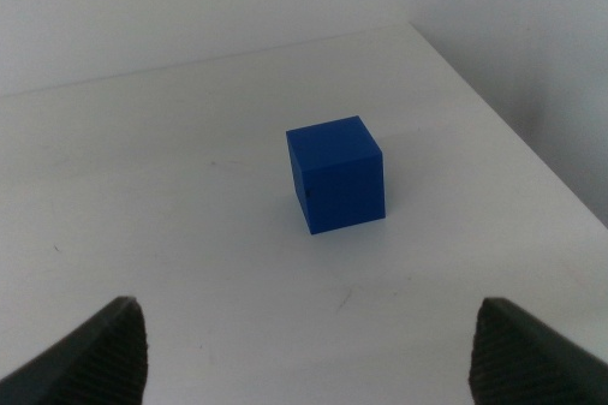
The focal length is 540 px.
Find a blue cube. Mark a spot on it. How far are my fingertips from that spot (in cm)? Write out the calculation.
Where the fingertips would meet: at (307, 338), depth: about 11.9 cm
Blue cube: at (337, 159), depth: about 32.3 cm
Forward = object depth - fingertip depth = 32.3 - 11.9 = 20.4 cm
Right of the fingertips: about 3.0 cm
Down from the fingertips: about -5.1 cm
Total distance = sqrt(forward^2 + right^2 + down^2) = sqrt(20.4^2 + 3.0^2 + (-5.1)^2) = 21.2 cm
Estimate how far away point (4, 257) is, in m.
0.379
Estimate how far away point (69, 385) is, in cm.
8.2
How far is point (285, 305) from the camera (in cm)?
30.4
